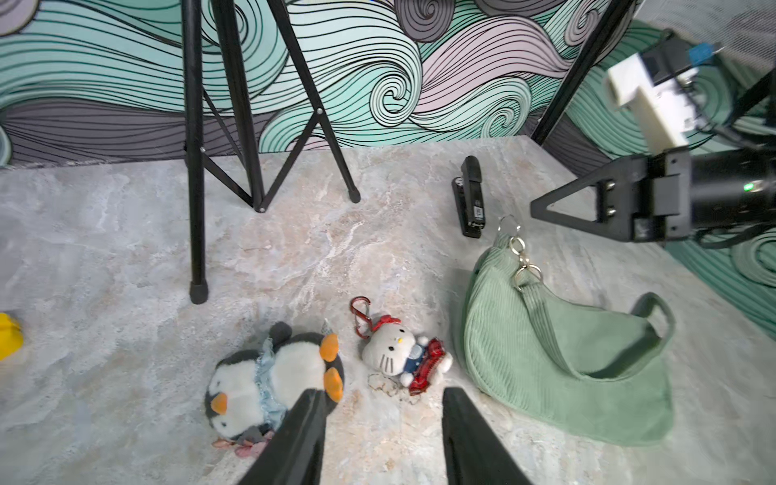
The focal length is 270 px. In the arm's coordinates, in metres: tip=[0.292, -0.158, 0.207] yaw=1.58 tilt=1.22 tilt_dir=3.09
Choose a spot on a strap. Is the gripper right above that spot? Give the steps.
Strap: at (634, 357)
Spot straight below the gripper: (347, 470)
Gap right in the picture ≈ 0.338 m
Gap up in the picture ≈ 0.102 m
Picture right, in the arm's axes = (cos(yaw), sin(yaw)) = (cos(1.58), sin(1.58)) = (-0.009, 1.000)
Picture up, in the arm's axes = (-sin(yaw), cos(yaw)) = (-1.000, -0.009)
Move = gap right · picture right + gap up · picture up = 0.338 · (-0.009, 1.000) + 0.102 · (-1.000, -0.009) = (-0.105, 0.337) m
Goal = tip + move = (0.292, -0.158) + (-0.105, 0.337) = (0.187, 0.179) m
Distance to move = √((-0.105)² + 0.337²) = 0.353 m
Lined up (within 0.02 m)? 0.353 ≥ 0.02, so no
